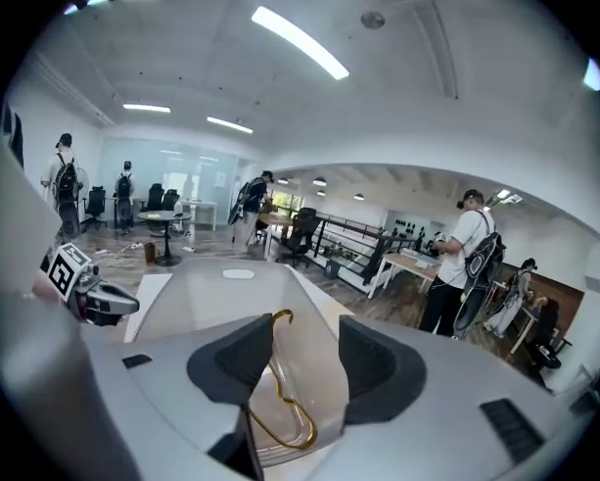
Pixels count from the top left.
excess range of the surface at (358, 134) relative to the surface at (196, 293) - 2.5 metres
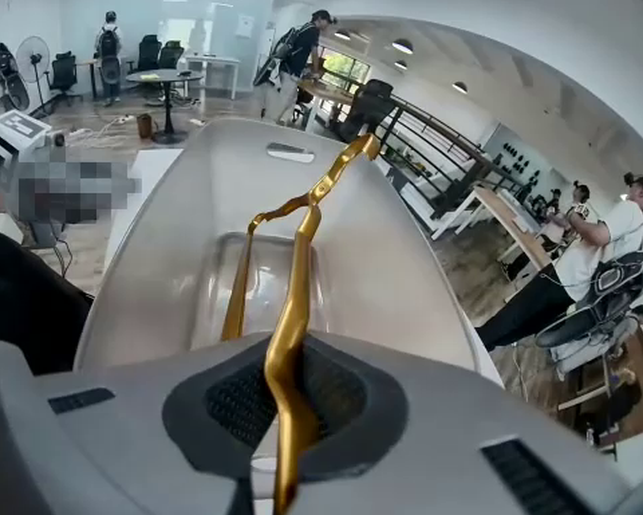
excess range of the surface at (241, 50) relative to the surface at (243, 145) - 2.9 metres
